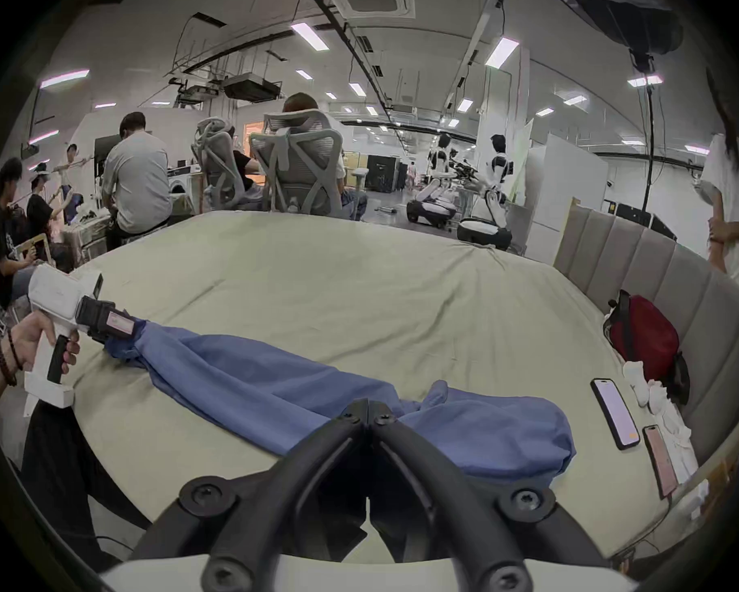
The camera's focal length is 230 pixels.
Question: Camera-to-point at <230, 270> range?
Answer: 19.7 in.

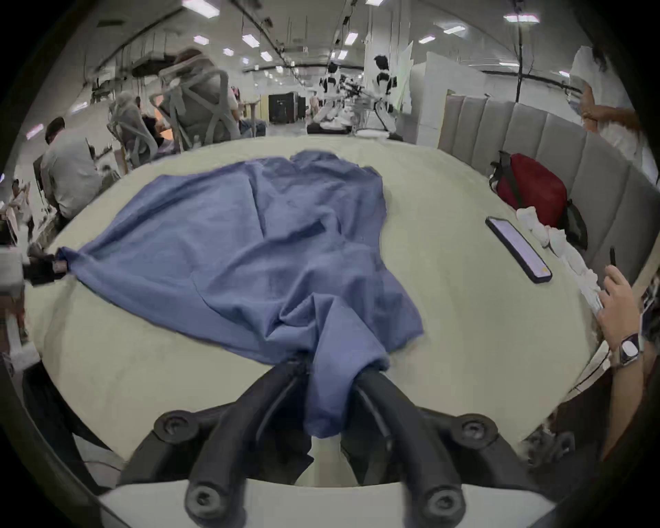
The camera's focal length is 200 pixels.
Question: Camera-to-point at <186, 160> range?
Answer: 24.2 in.

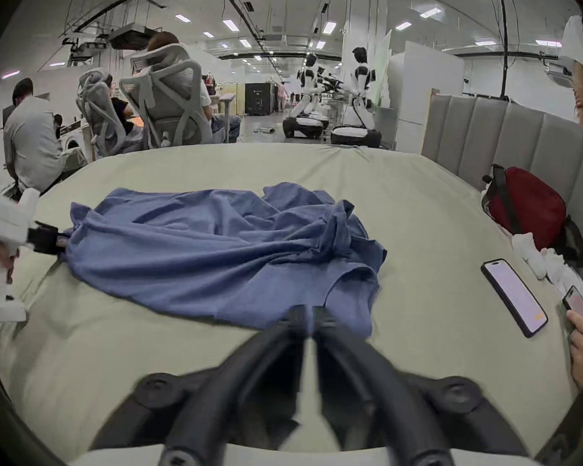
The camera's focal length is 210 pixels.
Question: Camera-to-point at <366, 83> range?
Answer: 82.3 in.

